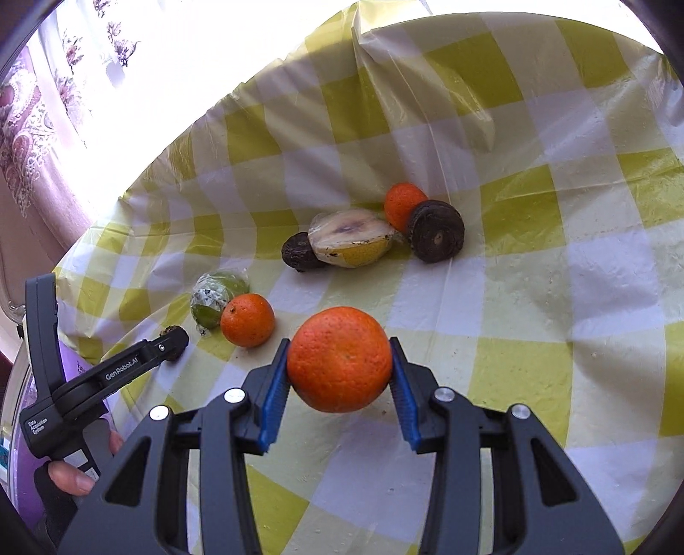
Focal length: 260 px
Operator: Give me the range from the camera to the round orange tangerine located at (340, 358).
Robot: roughly 9.1 cm
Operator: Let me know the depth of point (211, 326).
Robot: roughly 22.1 cm
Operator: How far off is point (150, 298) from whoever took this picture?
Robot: roughly 29.6 cm
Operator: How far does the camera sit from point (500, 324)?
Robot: roughly 12.5 cm
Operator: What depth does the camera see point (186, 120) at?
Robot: roughly 27.8 cm
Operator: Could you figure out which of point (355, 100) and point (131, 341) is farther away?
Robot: point (131, 341)
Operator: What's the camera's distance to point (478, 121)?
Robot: roughly 14.2 cm
